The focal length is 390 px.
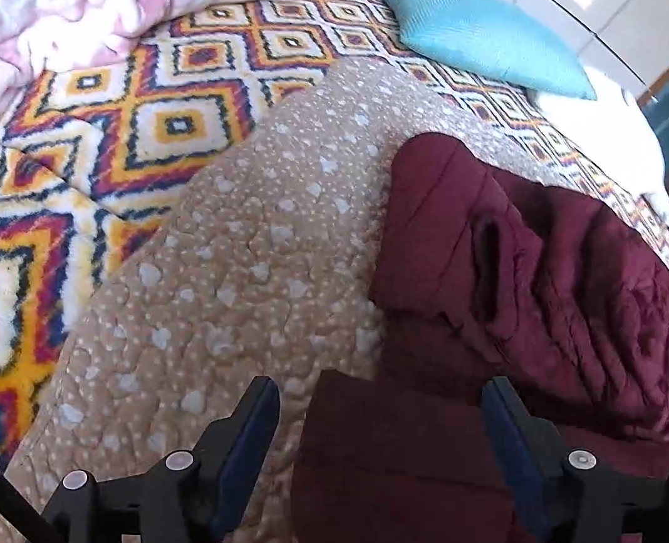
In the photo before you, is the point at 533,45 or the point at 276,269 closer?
the point at 276,269

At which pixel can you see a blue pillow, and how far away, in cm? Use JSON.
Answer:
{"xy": [485, 34], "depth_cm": 55.0}

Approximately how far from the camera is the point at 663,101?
197.3 cm

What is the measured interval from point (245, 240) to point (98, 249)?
0.103 meters

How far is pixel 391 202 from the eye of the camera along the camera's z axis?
29.0cm

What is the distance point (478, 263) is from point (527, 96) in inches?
27.48

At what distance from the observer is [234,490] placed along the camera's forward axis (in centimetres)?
7.1

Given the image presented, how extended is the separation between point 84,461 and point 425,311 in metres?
0.219

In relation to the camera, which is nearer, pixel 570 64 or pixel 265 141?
pixel 265 141

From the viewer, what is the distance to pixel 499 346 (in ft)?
0.798

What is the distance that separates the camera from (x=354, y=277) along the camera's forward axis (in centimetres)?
27.7

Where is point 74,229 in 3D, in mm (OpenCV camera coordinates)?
(-175, -29, 214)

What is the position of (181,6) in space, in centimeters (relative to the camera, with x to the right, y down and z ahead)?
(-19.6, -31.8, 35.9)

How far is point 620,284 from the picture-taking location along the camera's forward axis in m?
0.249

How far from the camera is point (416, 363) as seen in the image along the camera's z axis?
0.744 ft

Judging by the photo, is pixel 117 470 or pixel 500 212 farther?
pixel 500 212

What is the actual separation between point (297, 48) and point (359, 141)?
7.95 inches

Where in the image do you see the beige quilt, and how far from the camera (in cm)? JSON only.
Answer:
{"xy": [235, 266], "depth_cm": 24.5}

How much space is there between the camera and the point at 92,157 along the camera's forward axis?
0.815 feet
